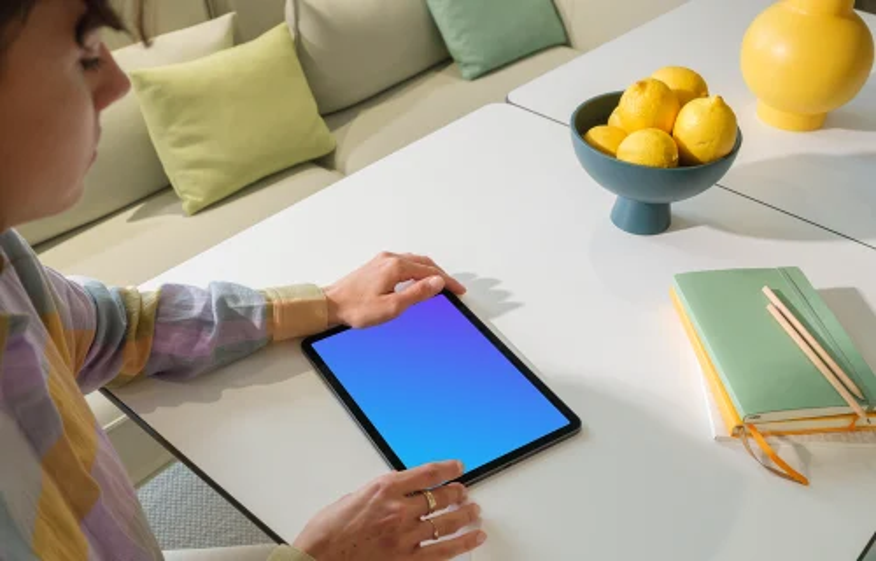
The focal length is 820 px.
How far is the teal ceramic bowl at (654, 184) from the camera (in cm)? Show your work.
Opposite edges: (569, 121), (726, 173)
True size ≈ 20.9 cm
Apparent size = √((726 - 569)² + (173 - 121)²) = 165 px
Distance from the camera = focal length × true size / apparent size = 820 × 20.9 / 165 = 103.9 cm
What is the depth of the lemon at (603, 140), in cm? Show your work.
Opposite edges: (584, 134), (617, 152)
True size ≈ 4.8 cm
Apparent size = √((617 - 584)² + (152 - 134)²) = 38 px
Distance from the camera = focal length × true size / apparent size = 820 × 4.8 / 38 = 103.6 cm
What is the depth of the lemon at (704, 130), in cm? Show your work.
Opposite edges: (706, 96), (705, 163)
True size ≈ 8.2 cm
Apparent size = √((706 - 705)² + (163 - 96)²) = 67 px
Distance from the camera = focal length × true size / apparent size = 820 × 8.2 / 67 = 100.4 cm
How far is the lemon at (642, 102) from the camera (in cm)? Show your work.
Opposite edges: (616, 107), (679, 107)
True size ≈ 8.1 cm
Apparent size = 679 - 616 = 63 px
Distance from the camera = focal length × true size / apparent size = 820 × 8.1 / 63 = 105.4 cm
